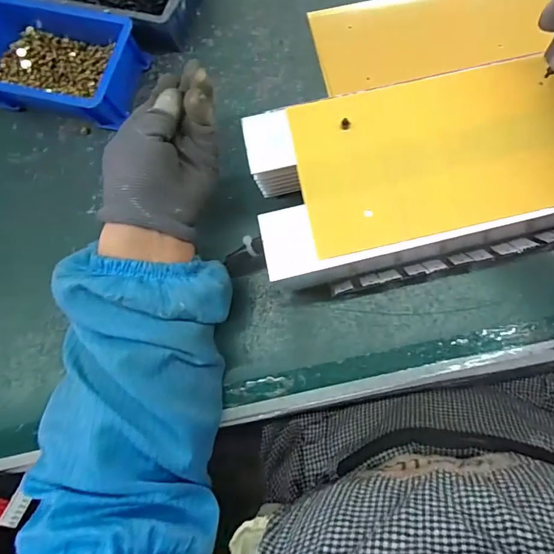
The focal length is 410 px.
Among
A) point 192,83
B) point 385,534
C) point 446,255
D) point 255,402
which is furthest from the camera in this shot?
point 255,402

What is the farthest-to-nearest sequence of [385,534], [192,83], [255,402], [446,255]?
[255,402]
[446,255]
[192,83]
[385,534]

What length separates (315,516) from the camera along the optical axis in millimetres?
294

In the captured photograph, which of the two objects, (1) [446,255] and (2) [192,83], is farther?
(1) [446,255]

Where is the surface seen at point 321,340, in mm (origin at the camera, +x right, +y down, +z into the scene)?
(41, 52, 372)

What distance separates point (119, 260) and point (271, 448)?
335 mm

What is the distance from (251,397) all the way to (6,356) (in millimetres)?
220

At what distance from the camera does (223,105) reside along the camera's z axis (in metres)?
0.414

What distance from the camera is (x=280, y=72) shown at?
0.409 metres

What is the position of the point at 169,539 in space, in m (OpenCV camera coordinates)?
(-0.062, 0.160, 0.309)

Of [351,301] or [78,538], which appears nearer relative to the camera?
[78,538]

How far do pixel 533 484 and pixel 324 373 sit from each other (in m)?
0.164

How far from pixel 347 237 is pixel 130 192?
150 mm

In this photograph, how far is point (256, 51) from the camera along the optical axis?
41.4 centimetres

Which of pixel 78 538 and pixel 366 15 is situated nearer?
pixel 78 538

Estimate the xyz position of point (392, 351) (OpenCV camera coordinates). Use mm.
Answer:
(102, 62, 360)

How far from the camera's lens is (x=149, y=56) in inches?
16.80

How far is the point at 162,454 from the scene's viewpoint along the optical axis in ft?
1.039

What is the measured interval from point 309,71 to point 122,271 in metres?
0.269

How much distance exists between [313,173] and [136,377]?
0.177m

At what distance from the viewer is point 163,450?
1.043 ft

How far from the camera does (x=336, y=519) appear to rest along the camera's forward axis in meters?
0.281

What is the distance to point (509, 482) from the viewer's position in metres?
0.274
